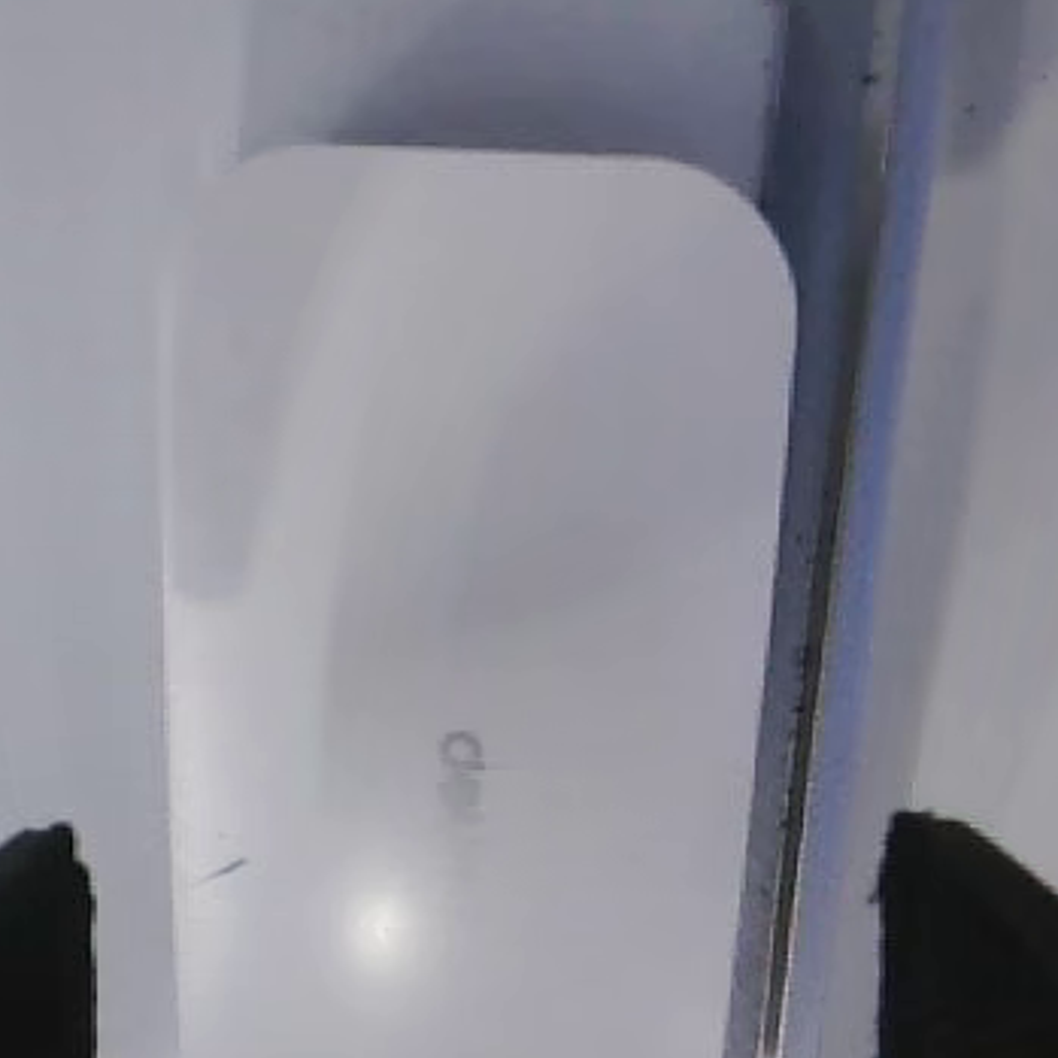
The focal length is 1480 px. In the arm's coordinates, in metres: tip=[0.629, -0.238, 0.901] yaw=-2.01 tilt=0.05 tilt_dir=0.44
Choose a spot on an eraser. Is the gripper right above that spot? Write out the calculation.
Eraser: at (471, 541)
Where the gripper would land: (485, 704)
Offset right in the image ≈ -0.002 m
Offset up in the image ≈ 0.018 m
Image right, in the arm's axes = (cos(yaw), sin(yaw)) = (cos(-2.01), sin(-2.01)) = (-0.425, -0.905)
Image up, in the arm's axes = (-sin(yaw), cos(yaw)) = (0.905, -0.425)
Move = offset right · image right + offset up · image up = -0.002 · (-0.425, -0.905) + 0.018 · (0.905, -0.425) = (0.017, -0.006) m
Target = tip + move = (0.629, -0.238) + (0.017, -0.006) = (0.646, -0.244) m
Length of the move = √(0.017² + (-0.006)²) = 0.018 m
Lined up (within 0.02 m)? 0.018 < 0.02, so yes
